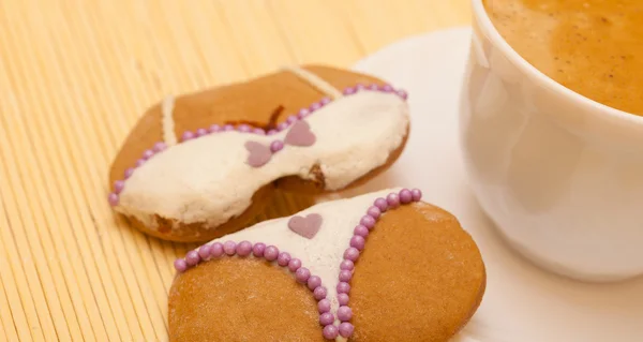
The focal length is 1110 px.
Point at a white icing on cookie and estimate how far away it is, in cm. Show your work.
Pixel: (234, 181)
Edges: (116, 207), (407, 119)
Apparent size = sqrt((407 - 116)**2 + (207 - 119)**2) = 304 px
True size ~ 7.1 cm
Distance = focal length * true size / apparent size = 1110 * 7.1 / 304 = 25.9 cm
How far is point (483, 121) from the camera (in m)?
0.250
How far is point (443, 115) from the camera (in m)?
0.294
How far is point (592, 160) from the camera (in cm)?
23.0
